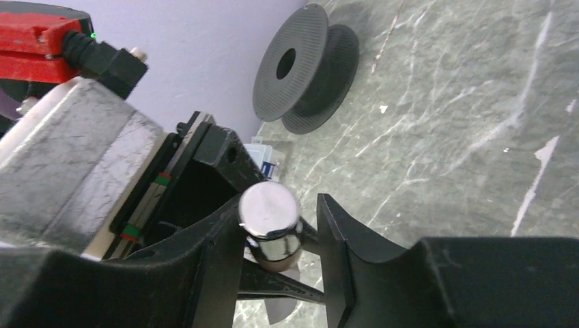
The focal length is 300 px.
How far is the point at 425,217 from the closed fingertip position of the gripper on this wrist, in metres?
0.196

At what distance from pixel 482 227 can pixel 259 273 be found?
0.200 metres

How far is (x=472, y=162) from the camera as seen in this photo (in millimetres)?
267

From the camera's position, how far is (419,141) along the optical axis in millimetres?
317

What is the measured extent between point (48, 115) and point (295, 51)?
1.402 ft

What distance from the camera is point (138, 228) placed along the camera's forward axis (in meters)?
0.119

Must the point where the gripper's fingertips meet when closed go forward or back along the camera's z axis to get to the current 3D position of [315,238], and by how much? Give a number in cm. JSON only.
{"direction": "forward", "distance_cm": 2.3}

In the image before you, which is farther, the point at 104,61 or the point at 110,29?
the point at 110,29

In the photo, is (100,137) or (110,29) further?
(110,29)

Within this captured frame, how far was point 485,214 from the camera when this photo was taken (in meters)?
0.247

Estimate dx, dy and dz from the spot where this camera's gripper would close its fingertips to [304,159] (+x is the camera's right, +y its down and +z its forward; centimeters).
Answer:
(2.1, -2.4, 32.9)

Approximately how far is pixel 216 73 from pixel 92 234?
0.571 m

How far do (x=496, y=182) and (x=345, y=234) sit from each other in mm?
220

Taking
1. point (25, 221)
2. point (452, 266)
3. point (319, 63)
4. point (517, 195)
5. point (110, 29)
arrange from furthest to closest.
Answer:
point (110, 29)
point (319, 63)
point (517, 195)
point (25, 221)
point (452, 266)

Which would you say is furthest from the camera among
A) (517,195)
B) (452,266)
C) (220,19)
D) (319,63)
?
(220,19)

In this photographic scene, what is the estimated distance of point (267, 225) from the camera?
9.8cm

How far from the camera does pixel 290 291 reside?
0.159m

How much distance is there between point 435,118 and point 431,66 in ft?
0.215

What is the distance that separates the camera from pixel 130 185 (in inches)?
2.99

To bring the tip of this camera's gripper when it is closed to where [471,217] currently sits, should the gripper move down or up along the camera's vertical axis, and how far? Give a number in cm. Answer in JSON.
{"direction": "down", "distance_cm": 2.9}

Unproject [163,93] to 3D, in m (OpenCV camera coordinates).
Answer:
(-0.247, -0.129, 0.554)

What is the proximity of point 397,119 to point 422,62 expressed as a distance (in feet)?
0.235

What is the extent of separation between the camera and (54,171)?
6.5 centimetres

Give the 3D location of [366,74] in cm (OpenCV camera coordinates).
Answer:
(10.1, -12.3, 41.3)

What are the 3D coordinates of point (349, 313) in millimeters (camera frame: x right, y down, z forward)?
(12, 34, 66)

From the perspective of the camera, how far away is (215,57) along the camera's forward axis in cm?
58.7

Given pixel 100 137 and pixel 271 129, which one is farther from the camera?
pixel 271 129
